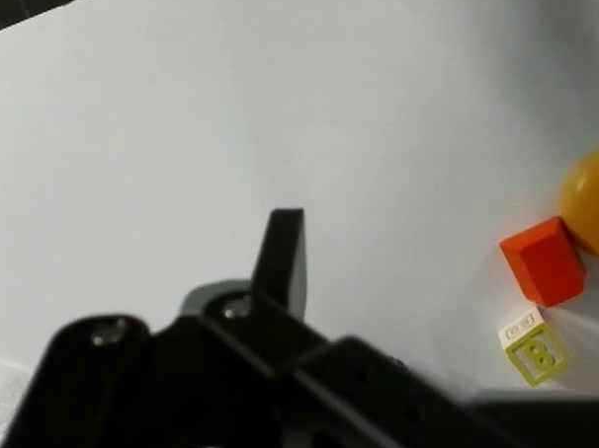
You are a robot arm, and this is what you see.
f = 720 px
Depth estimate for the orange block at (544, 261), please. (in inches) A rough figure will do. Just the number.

17

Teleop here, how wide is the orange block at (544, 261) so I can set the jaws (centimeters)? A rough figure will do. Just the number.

4

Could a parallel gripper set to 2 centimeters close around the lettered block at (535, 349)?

no

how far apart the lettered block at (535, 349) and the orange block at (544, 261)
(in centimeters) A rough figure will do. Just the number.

6

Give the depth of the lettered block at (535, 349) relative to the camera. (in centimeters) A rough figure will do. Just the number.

43

